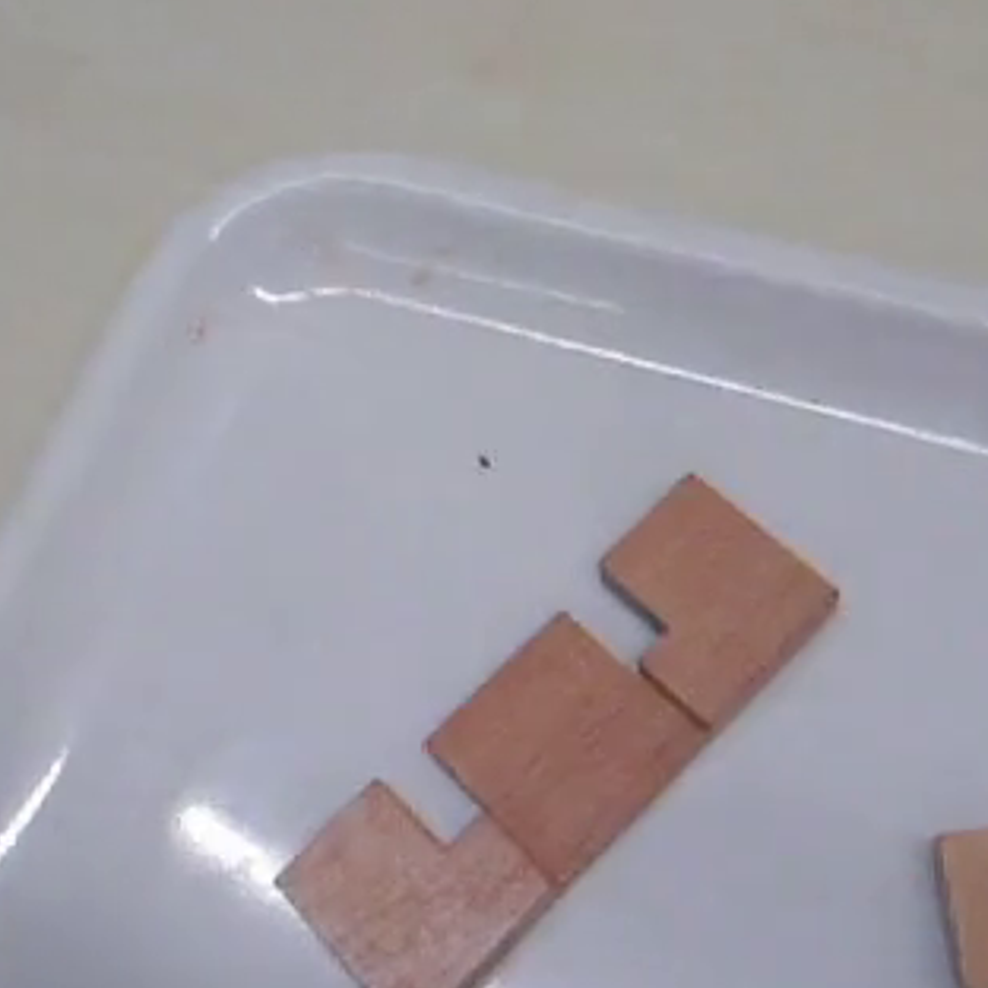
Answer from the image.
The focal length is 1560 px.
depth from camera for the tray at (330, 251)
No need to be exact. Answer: approximately 24cm
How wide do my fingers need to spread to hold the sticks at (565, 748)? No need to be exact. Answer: approximately 3cm
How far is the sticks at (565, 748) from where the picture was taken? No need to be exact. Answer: approximately 20cm
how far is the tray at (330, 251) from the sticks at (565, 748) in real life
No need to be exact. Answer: approximately 9cm
